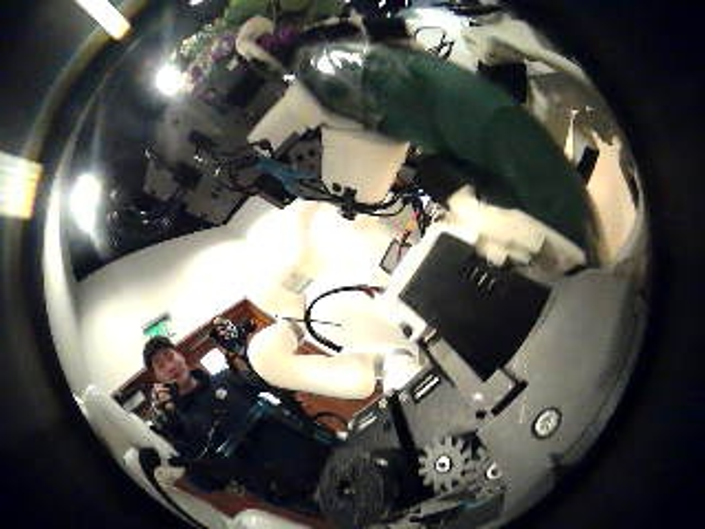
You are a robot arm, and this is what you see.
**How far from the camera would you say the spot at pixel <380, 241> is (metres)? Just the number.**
2.33

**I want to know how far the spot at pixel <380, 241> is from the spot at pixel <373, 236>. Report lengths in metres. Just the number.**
0.11

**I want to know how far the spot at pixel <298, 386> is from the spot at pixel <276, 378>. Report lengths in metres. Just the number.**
0.05

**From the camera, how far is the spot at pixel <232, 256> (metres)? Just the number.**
1.85

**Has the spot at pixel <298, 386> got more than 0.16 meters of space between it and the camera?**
Yes.

